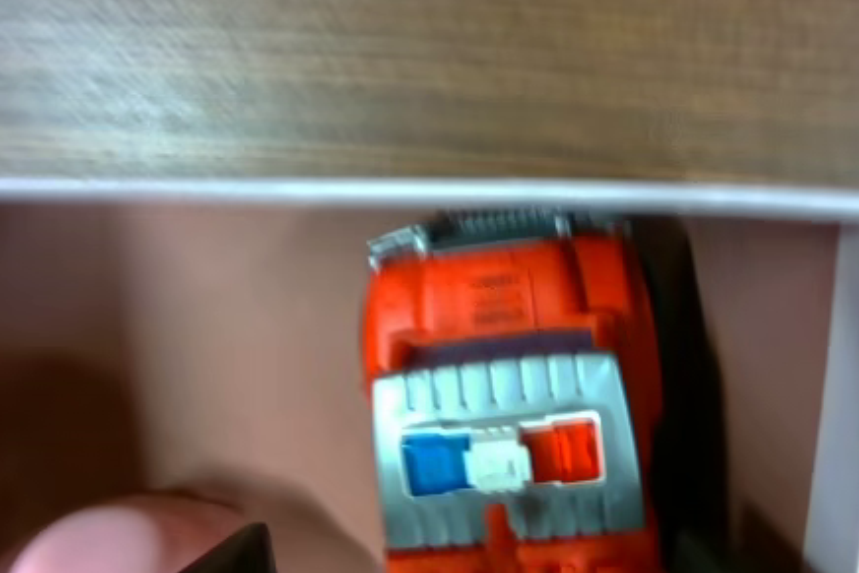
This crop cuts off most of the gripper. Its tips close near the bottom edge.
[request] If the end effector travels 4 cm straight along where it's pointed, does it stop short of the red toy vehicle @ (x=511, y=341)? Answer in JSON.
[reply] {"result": false}
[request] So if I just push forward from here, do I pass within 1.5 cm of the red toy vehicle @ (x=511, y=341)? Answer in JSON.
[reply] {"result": false}
